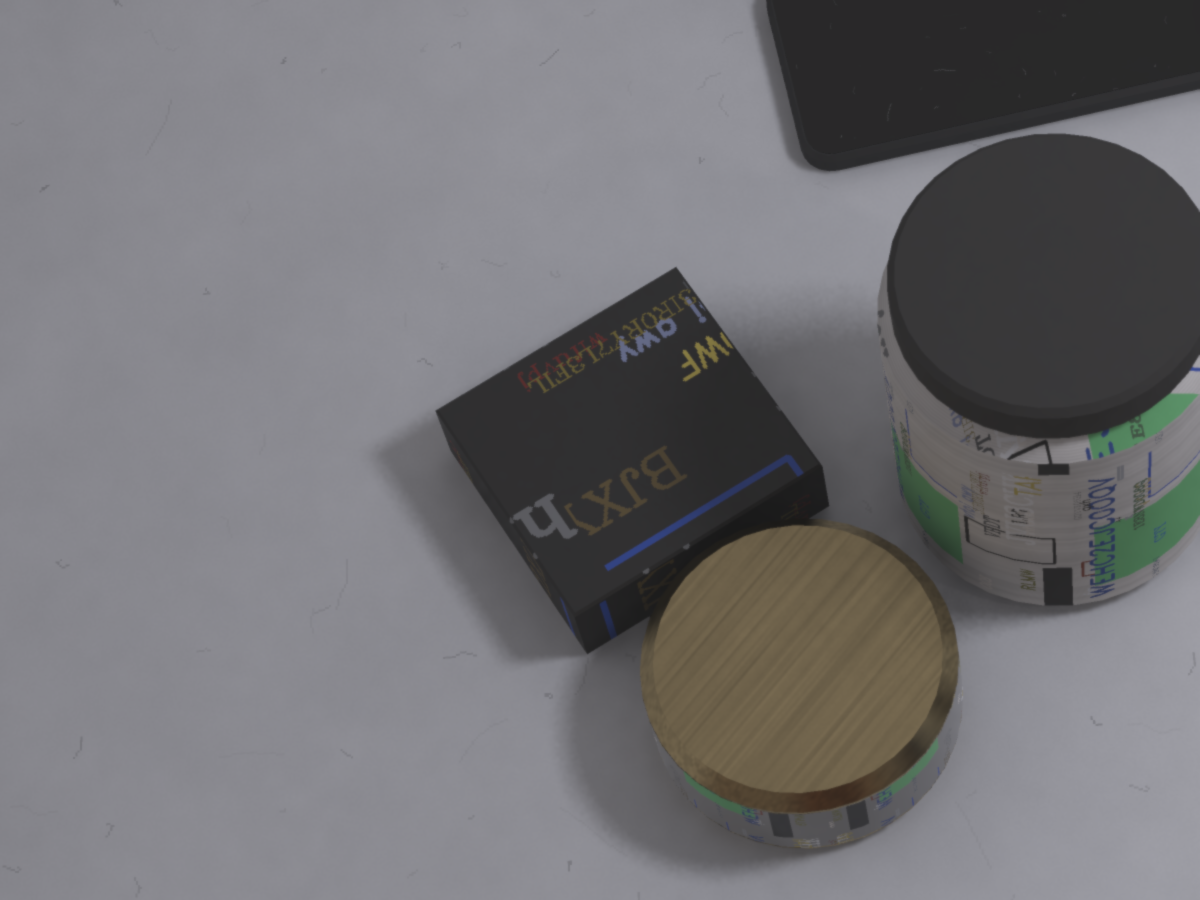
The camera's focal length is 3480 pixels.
Q: In this image, is the can at (x=802, y=682) narrower than 3 cm?
A: No
Q: How wide is the box at (x=629, y=454), for grasping purposes? Reply in plain English.
A: Around 8.2 cm, I'd say.
Q: How far would I have to move to get from the jar at (x=1047, y=368) to the box at (x=629, y=454) in a straight line? Reply in plain English.
A: Estimated: 14.7 cm.
Q: How far does the box at (x=629, y=454) lie from the point of view of this shot? Reply in plain English.
A: Its depth is about 96.5 cm.
